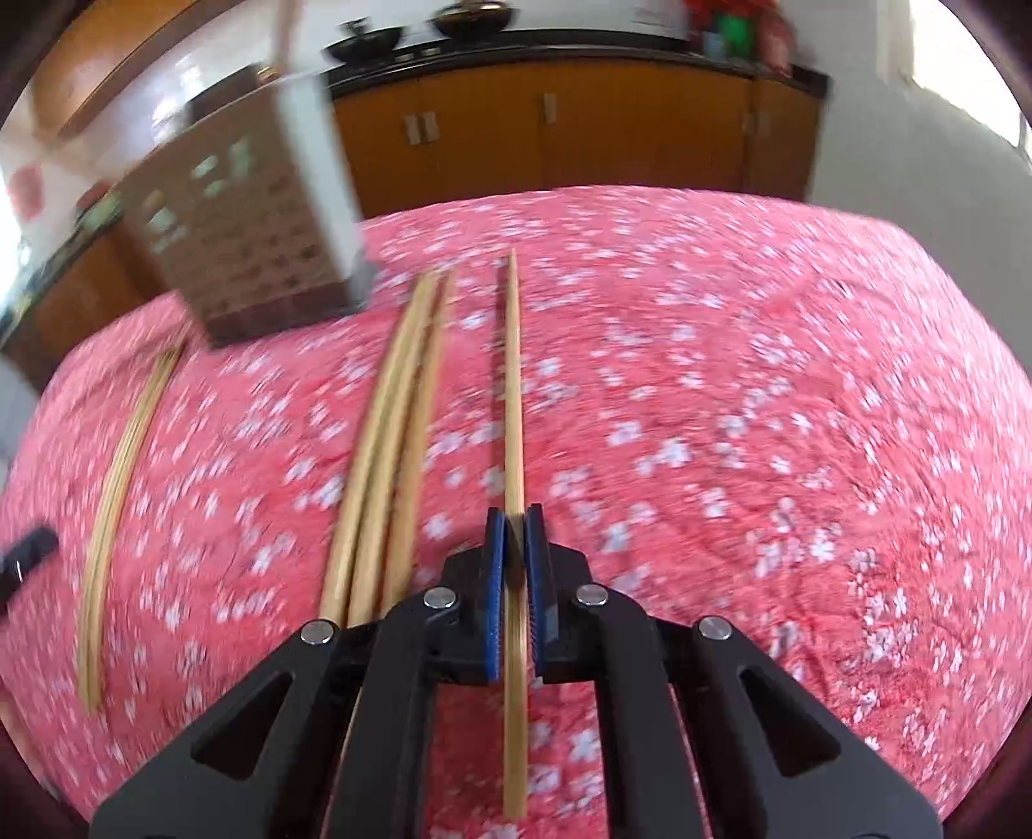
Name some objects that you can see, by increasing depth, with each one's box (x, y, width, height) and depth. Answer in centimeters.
1. beige patterned box: [119, 75, 255, 271], 15.0 cm
2. wooden cabinet: [421, 64, 121, 137], 101.4 cm
3. wooden cabinet: [542, 61, 208, 129], 101.7 cm
4. wooden cabinet: [335, 81, 102, 136], 108.4 cm

